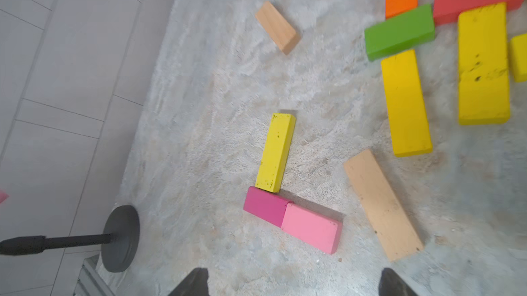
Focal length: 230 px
In the image from the wrist camera, what shift lines the gripper up on the yellow bar located at (402, 85), in metres? Use signs: + is left and down.
(-0.101, -0.044)
Would you need to slide right to line up with the plain wood block located at (402, 243)?
yes
How far in front of the end effector tip, along its axis, is the wooden block located at (485, 100), in metres?
0.110
How far away along the pointing direction is the pink block located at (311, 227) from the gripper fingertips, in metres?
0.110
Suppose you drive the end effector forward by 0.11 m. Would you still come up short of the plain wood block located at (402, 243)?
no
How much up or down, in end-effector terms, separates the jaws' aim from the wooden block located at (485, 100), in metres? Count down as positive.
-0.042
how far ahead of the gripper tips is the yellow bar located at (402, 85) along its axis
I need it in metres.
0.149
